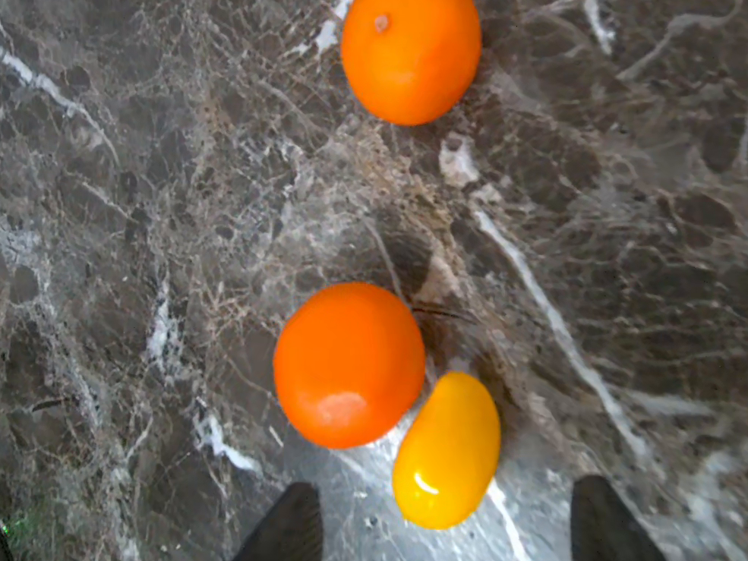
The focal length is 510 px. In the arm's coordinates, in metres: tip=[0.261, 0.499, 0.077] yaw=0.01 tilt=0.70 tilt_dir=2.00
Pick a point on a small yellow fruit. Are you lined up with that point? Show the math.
Small yellow fruit: at (445, 464)
Spot straight below the gripper: (498, 444)
Offset right in the image ≈ -0.012 m
Offset up in the image ≈ -0.004 m
Image right, in the arm's axes = (cos(yaw), sin(yaw)) = (cos(0.01), sin(0.01)) = (1.000, 0.010)
Image up, in the arm's axes = (-sin(yaw), cos(yaw)) = (-0.010, 1.000)
Move = offset right · image right + offset up · image up = -0.012 · (1.000, 0.010) + (-0.004) · (-0.010, 1.000) = (-0.012, -0.004) m
New position = tip + move = (0.261, 0.499) + (-0.012, -0.004) = (0.249, 0.495) m
Length of the move = √((-0.012)² + (-0.004)²) = 0.013 m
Lined up (within 0.02 m)? 0.013 < 0.02, so yes
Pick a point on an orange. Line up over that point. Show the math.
Orange: at (410, 28)
Spot straight below the gripper: (498, 444)
Offset right in the image ≈ -0.018 m
Offset up in the image ≈ 0.105 m
Image right, in the arm's axes = (cos(yaw), sin(yaw)) = (cos(0.01), sin(0.01)) = (1.000, 0.010)
Image up, in the arm's axes = (-sin(yaw), cos(yaw)) = (-0.010, 1.000)
Move = offset right · image right + offset up · image up = -0.018 · (1.000, 0.010) + 0.105 · (-0.010, 1.000) = (-0.019, 0.105) m
New position = tip + move = (0.261, 0.499) + (-0.019, 0.105) = (0.242, 0.604) m
Length of the move = √((-0.019)² + 0.105²) = 0.107 m
Lined up before moving (within 0.02 m)? 0.107 ≥ 0.02, so no
